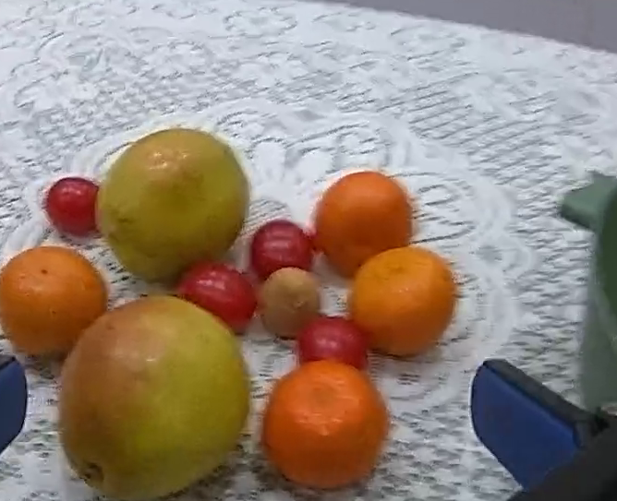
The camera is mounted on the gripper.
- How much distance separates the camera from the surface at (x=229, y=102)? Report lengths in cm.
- 44.1 cm, roughly.
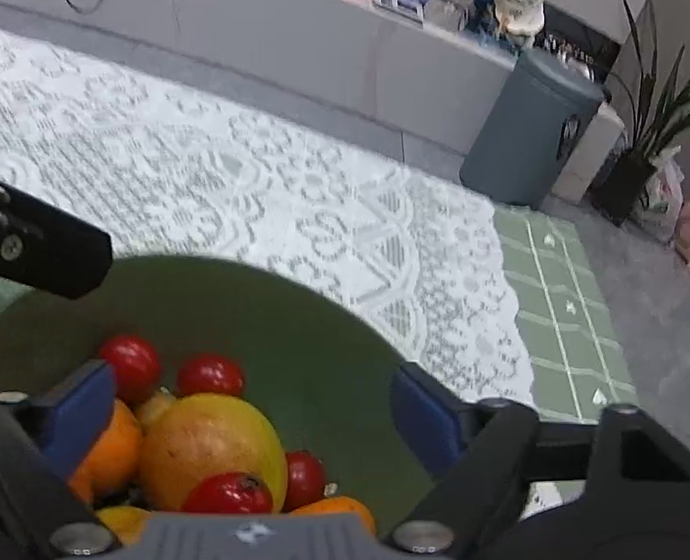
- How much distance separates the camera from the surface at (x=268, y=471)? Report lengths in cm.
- 22.0 cm, roughly.
